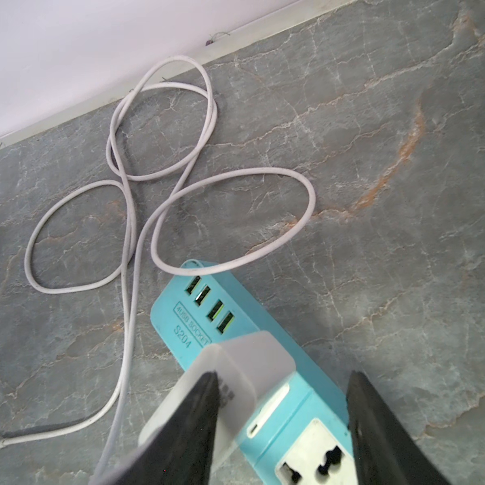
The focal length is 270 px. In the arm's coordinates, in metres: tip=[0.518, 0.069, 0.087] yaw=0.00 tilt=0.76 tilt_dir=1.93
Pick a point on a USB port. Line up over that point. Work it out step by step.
USB port: at (228, 317)
Where the gripper would land: (287, 387)
Gap right in the image: about -0.039 m
Gap up in the image: about 0.022 m
Image right, in the arm's axes = (cos(yaw), sin(yaw)) = (cos(0.00), sin(0.00)) = (1.000, 0.000)
Image up, in the arm's axes = (-sin(yaw), cos(yaw)) = (0.000, 1.000)
Move = gap right * image right + gap up * image up = -0.039 * (1.000, 0.000) + 0.022 * (0.000, 1.000) = (-0.039, 0.022) m
New position = tip + move = (0.518, 0.069) + (-0.039, 0.022) = (0.479, 0.091) m
Length of the move = sqrt((-0.039)^2 + 0.022^2) = 0.045 m
Lined up already (within 0.02 m)? 0.045 >= 0.02, so no
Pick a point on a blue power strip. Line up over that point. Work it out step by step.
Blue power strip: at (204, 308)
Where the gripper would land: (287, 387)
Gap right in the image: about -0.057 m
Gap up in the image: about 0.026 m
Image right, in the arm's axes = (cos(yaw), sin(yaw)) = (cos(0.00), sin(0.00)) = (1.000, 0.000)
Image up, in the arm's axes = (-sin(yaw), cos(yaw)) = (0.000, 1.000)
Move = gap right * image right + gap up * image up = -0.057 * (1.000, 0.000) + 0.026 * (0.000, 1.000) = (-0.057, 0.026) m
New position = tip + move = (0.518, 0.069) + (-0.057, 0.026) = (0.461, 0.095) m
Length of the move = sqrt((-0.057)^2 + 0.026^2) = 0.063 m
Lined up already (within 0.02 m)? 0.063 >= 0.02, so no
